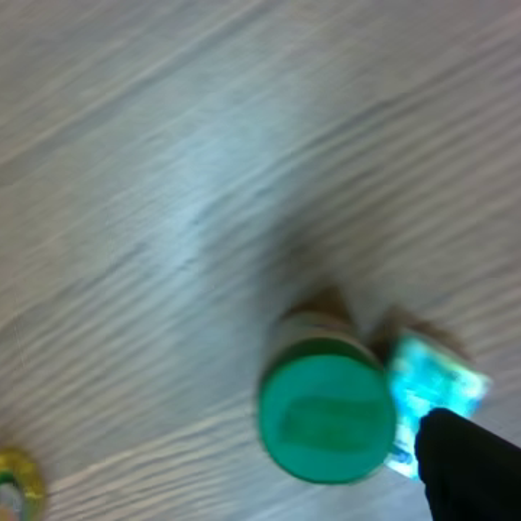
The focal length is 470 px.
[request] Put a dot at the midpoint of the small teal packet at pixel (434, 381) and the green-lidded jar at pixel (324, 392): is the green-lidded jar at pixel (324, 392) to the dot's left or right?
[reply] left
[request] In a per-half count of items, which half's total, left or right, does the small teal packet at pixel (434, 381) add to?
[reply] right
